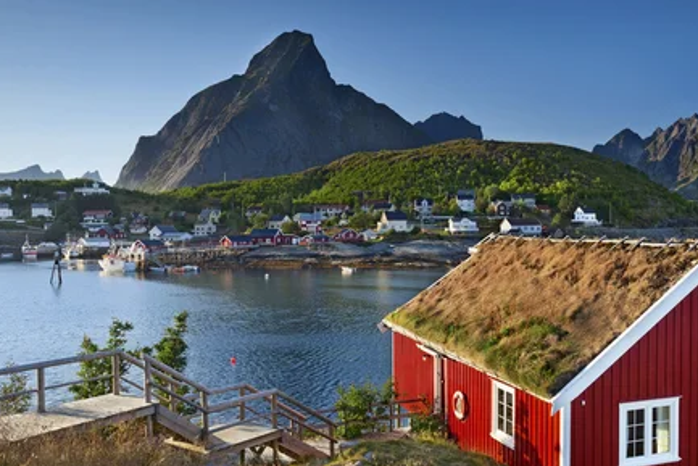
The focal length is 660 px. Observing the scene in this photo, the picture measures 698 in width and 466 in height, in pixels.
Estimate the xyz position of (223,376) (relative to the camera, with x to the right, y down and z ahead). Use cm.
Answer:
(-693, 800, 3714)

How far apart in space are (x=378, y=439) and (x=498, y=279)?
5244mm

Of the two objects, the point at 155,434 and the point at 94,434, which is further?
the point at 155,434

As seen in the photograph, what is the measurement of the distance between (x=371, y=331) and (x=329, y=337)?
3493 millimetres

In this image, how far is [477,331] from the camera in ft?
50.5

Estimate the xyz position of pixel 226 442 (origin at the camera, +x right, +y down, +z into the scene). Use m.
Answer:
(-2.08, 3.59, 11.41)

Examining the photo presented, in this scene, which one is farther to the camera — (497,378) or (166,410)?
(497,378)

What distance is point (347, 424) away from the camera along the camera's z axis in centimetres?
1687

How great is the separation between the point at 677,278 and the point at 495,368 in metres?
4.13

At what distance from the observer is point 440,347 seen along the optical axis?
1627 cm

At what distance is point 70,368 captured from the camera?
1555 inches

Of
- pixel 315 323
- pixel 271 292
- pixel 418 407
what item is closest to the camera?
pixel 418 407

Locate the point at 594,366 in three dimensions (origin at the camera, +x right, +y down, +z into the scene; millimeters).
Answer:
(4621, 2532, 12076)

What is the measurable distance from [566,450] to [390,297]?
5662 cm

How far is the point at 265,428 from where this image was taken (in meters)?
12.4

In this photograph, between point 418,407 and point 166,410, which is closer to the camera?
point 166,410

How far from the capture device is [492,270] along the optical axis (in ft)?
60.3

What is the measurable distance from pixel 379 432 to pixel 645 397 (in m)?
7.16

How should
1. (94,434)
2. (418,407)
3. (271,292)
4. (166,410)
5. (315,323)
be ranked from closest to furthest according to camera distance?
(94,434)
(166,410)
(418,407)
(315,323)
(271,292)

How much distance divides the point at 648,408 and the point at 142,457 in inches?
385

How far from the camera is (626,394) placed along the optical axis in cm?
1245

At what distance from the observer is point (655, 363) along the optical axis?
41.4 ft

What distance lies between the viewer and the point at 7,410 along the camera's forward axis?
495 inches
